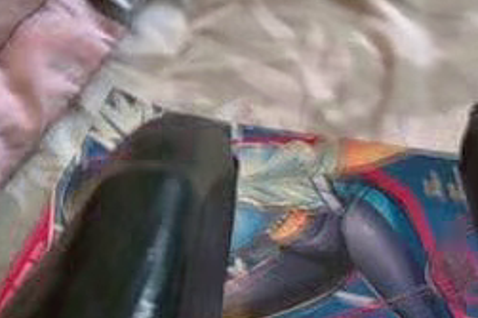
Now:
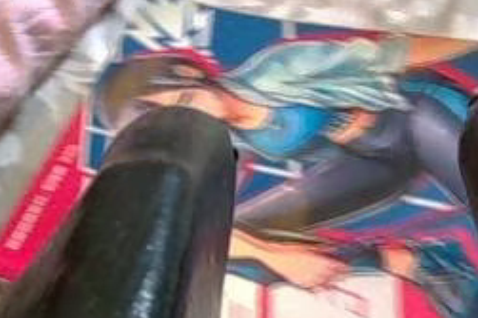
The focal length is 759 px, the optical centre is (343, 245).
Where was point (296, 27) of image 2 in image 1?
[242, 129]
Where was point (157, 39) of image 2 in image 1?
[116, 140]
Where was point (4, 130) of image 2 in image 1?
out of view
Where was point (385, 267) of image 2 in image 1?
out of view
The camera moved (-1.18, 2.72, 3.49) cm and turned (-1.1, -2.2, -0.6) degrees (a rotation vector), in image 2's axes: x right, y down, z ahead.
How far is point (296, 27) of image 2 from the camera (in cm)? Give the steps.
Match in image 1: (242, 129)
Lens distortion: small
With the camera's turn undone = (242, 129) rotated by (1.1, 2.2, 0.6) degrees = (273, 114)
Shift in y = 114 - 27 = 87 px
Pixels from centre = 114 - 245 = -131 px
Depth = (focal length × move down - pixels from centre × move ahead) / shift = (759 × 2.72 - (-131) × 3.49) / 87 = (2064.48 - (-457.19)) / 87 = 2521.67 / 87 = 29.0 cm
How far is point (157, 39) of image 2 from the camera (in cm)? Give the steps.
Match in image 1: (116, 140)
Lens distortion: small
With the camera's turn undone = (116, 140) rotated by (1.1, 2.2, 0.6) degrees = (148, 124)
Shift in y = 124 - 39 = 85 px
Pixels from centre = 124 - 245 = -121 px
Depth = (focal length × move down - pixels from centre × move ahead) / shift = (759 × 2.72 - (-121) × 3.49) / 85 = (2064.48 - (-422.29)) / 85 = 2486.77 / 85 = 29.3 cm
